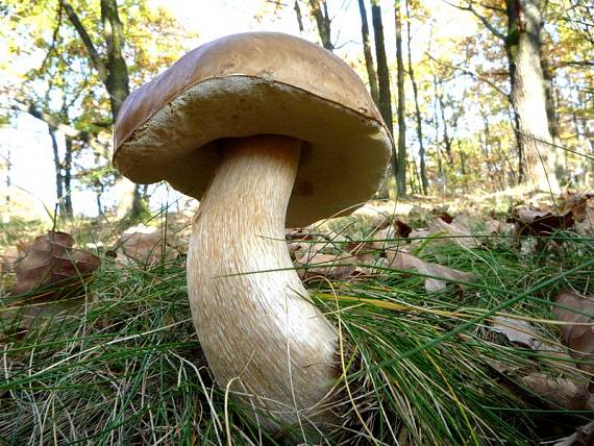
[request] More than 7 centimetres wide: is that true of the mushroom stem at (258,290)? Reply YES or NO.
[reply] NO
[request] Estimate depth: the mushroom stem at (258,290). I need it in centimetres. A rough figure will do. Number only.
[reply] 21
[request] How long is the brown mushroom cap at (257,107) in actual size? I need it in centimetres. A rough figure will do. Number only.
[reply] 11
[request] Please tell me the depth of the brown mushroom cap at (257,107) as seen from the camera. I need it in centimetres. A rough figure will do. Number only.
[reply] 21
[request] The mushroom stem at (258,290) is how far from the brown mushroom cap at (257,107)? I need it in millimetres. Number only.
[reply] 77
